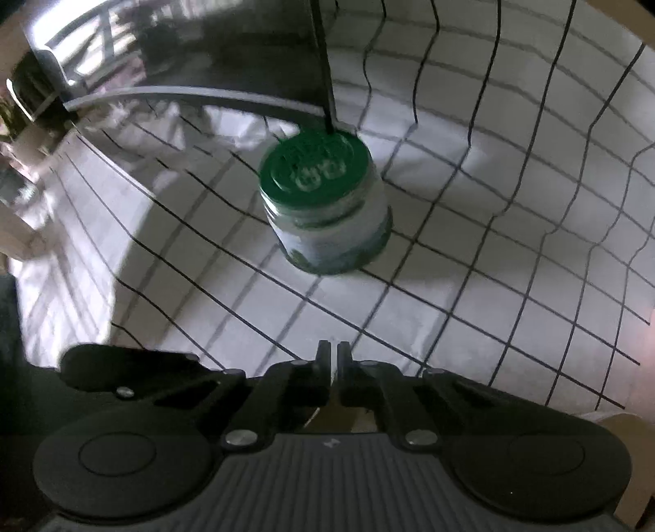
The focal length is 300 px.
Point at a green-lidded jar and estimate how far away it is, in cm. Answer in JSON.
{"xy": [321, 189], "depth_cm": 15.4}
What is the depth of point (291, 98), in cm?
15.1
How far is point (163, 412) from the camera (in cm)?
6.0
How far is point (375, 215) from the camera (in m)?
0.176
